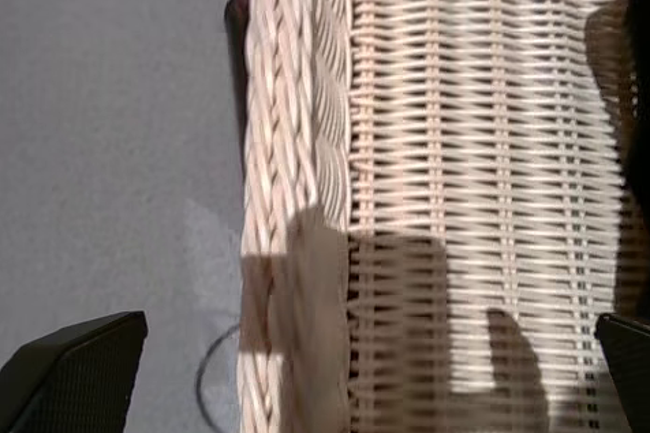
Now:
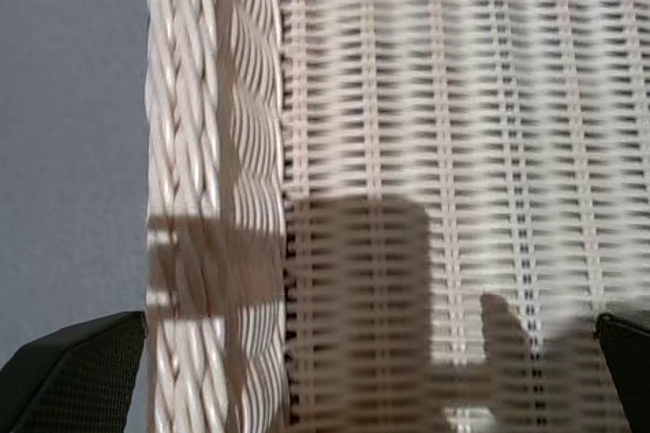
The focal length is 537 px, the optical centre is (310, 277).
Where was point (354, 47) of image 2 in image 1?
[419, 37]
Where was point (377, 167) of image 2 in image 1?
[435, 148]
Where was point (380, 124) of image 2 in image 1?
[439, 109]
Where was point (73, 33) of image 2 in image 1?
[127, 39]
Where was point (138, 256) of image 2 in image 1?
[178, 256]
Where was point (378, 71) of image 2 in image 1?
[439, 60]
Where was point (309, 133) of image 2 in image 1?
[371, 114]
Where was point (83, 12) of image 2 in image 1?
[138, 20]
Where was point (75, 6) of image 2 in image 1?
[131, 13]
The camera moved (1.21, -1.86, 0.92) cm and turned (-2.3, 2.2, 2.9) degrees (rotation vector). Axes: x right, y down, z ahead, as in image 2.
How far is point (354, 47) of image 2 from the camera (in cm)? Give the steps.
Same point in image 1: (419, 37)
Lens distortion: small
Corrected for the turn = (419, 37) rotated by (2.3, -2.2, -2.9) degrees = (387, 8)
Parallax in y = 8 - 47 = -39 px
Pixels from centre = 8 - 277 = -269 px
Depth = (focal length * move down - pixels from centre * move ahead) / parallax = (537 * (-1.86) - (-269) * 0.92) / (-39) = (-998.82 - (-247.48)) / (-39) = -751.34 / (-39) = 19.3 cm
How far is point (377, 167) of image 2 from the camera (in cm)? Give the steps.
Same point in image 1: (435, 148)
Lens distortion: small
Corrected for the turn = (435, 148) rotated by (2.3, -2.2, -2.9) degrees = (407, 120)
Parallax in y = 120 - 167 = -47 px
Pixels from centre = 120 - 277 = -157 px
Depth = (focal length * move down - pixels from centre * move ahead) / parallax = (537 * (-1.86) - (-157) * 0.92) / (-47) = (-998.82 - (-144.44)) / (-47) = -854.38 / (-47) = 18.2 cm
